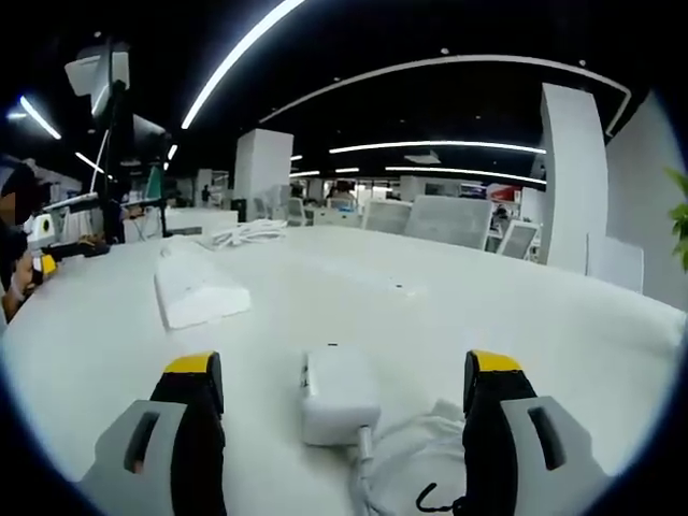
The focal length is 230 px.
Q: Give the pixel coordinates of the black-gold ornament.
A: no black-gold ornament in this image
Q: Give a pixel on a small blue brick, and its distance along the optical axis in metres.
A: not in view
Q: Which is further off, the white charger brick or point (419, 297)?
A: point (419, 297)
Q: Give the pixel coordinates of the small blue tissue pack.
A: small blue tissue pack not visible
